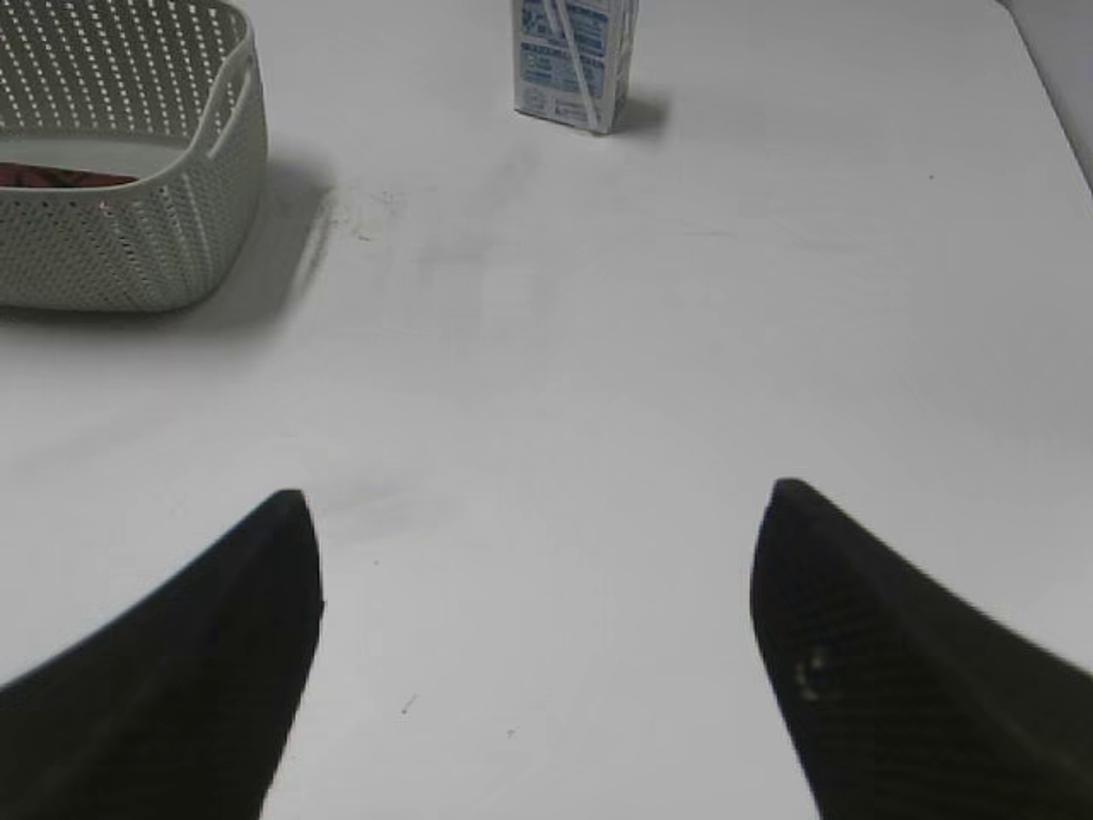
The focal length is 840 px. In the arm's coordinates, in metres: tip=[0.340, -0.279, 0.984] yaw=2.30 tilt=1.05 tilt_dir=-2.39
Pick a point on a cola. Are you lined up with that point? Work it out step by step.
Cola: at (60, 175)
Spot straight below the gripper: (554, 806)
Gap right in the image ≈ -0.231 m
Gap up in the image ≈ 0.271 m
Image right, in the arm's axes = (cos(yaw), sin(yaw)) = (cos(2.30), sin(2.30)) = (-0.666, 0.746)
Image up, in the arm's axes = (-sin(yaw), cos(yaw)) = (-0.746, -0.666)
Move = gap right × image right + gap up × image up = -0.231 × (-0.666, 0.746) + 0.271 × (-0.746, -0.666) = (-0.048, -0.353) m
Goal = tip + move = (0.340, -0.279) + (-0.048, -0.353) = (0.292, -0.632) m
Distance to move = √((-0.048)² + (-0.353)²) = 0.356 m
Lined up (within 0.02 m)? 0.356 ≥ 0.02, so no
